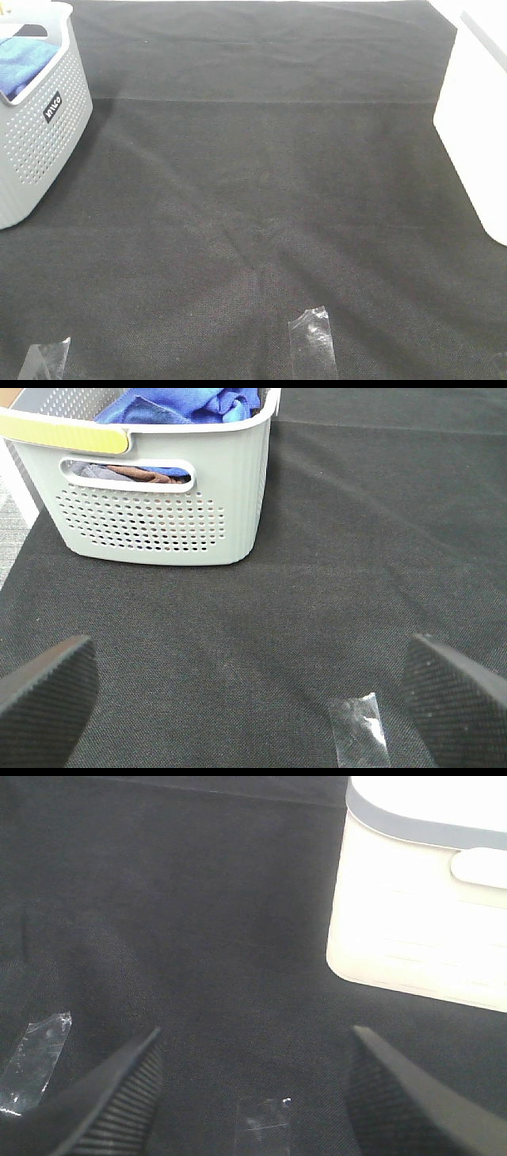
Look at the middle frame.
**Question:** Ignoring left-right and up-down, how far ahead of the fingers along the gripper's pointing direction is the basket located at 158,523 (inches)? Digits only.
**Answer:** 11.3

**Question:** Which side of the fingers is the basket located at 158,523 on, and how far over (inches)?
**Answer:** 3.6 left

